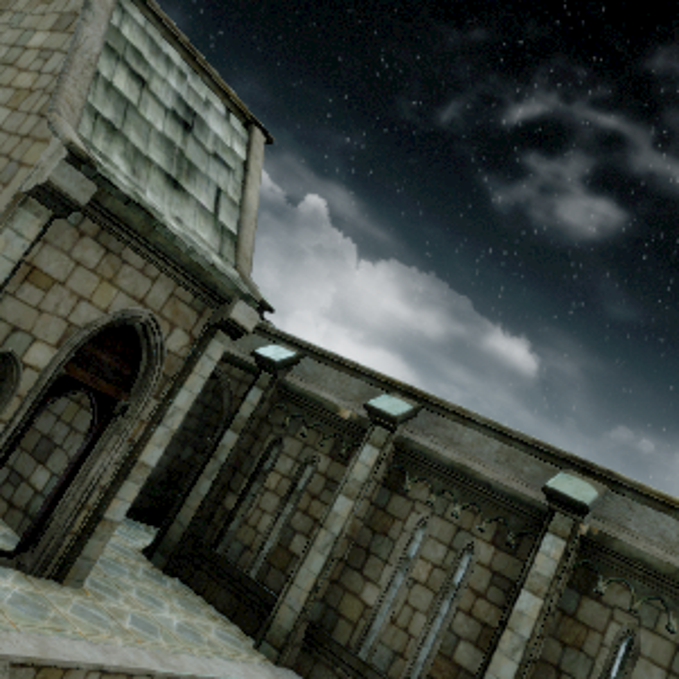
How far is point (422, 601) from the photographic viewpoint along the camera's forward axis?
1274 centimetres

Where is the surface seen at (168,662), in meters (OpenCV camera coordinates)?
(-2.24, 4.18, 10.48)

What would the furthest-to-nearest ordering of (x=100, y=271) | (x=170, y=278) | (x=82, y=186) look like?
(x=170, y=278), (x=100, y=271), (x=82, y=186)

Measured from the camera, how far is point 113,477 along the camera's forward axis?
11366mm

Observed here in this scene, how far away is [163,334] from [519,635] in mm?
6974

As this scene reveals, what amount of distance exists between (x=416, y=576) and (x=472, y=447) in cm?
236

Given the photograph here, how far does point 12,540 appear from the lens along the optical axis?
11.9m

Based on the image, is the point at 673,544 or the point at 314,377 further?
the point at 314,377

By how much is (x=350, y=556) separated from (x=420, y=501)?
62.9 inches

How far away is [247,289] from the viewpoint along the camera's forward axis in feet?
38.3

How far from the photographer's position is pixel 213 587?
14769 millimetres

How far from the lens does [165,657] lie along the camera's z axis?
34.7 ft

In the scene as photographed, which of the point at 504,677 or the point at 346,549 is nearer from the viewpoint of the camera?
the point at 504,677

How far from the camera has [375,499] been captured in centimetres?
1389

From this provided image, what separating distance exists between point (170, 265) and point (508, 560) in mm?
7221

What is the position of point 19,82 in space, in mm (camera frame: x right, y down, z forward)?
(-4594, -3750, 10260)

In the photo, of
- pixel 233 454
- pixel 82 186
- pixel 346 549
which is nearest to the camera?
pixel 82 186

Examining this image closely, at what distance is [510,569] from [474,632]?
43.8 inches

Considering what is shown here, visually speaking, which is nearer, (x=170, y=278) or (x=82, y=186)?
(x=82, y=186)

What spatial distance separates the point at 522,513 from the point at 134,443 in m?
6.33

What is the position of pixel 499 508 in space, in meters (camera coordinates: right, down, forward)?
(2.75, 2.77, 12.61)

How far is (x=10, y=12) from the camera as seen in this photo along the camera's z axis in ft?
38.2

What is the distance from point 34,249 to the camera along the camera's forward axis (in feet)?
30.2
